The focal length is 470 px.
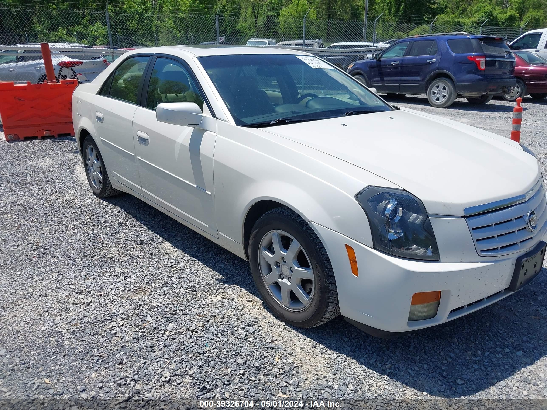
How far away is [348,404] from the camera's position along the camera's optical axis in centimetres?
237

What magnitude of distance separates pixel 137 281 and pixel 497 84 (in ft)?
35.6

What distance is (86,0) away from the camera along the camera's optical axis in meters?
36.0

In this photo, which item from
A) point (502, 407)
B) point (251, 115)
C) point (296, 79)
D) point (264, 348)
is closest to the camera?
point (502, 407)

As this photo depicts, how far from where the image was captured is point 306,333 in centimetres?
291

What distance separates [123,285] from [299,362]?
61.2 inches

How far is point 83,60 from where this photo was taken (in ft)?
42.5

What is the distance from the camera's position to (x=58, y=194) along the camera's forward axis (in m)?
5.59

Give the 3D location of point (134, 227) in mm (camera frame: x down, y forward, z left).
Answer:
(221, 4590, 1350)

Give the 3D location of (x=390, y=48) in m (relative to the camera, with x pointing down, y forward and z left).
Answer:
(-4.49, 13.55, -3.34)

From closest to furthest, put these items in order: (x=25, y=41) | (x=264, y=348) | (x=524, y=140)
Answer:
(x=264, y=348) → (x=524, y=140) → (x=25, y=41)

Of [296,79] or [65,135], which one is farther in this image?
[65,135]

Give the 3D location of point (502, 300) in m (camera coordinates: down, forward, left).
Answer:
(0.65, 3.22, -1.56)

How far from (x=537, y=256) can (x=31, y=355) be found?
2962 millimetres

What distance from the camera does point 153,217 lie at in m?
4.84

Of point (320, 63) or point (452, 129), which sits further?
point (320, 63)

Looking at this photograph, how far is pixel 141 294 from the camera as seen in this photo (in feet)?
11.1

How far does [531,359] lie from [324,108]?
219 cm

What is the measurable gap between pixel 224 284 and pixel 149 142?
1331mm

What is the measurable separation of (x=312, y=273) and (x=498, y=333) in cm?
125

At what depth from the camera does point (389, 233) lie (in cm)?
239

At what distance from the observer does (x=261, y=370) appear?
8.54 feet

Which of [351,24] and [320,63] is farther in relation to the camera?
[351,24]
